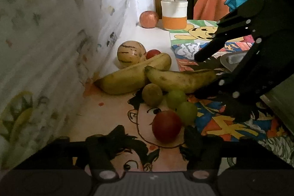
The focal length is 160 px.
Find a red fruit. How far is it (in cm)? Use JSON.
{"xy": [167, 126], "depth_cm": 14.9}
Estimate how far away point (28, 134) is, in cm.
7.7
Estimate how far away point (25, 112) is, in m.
0.077
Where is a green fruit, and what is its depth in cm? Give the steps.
Position in the image: (182, 104)
Opposite edges: (182, 102), (194, 122)
Apparent size = √((194 − 182)² + (122 − 102)²) = 23 px
True size ≈ 2.6 cm
Distance = focal length × true size ÷ apparent size = 160 × 2.6 ÷ 23 = 18.1 cm
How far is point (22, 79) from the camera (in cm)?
7.5
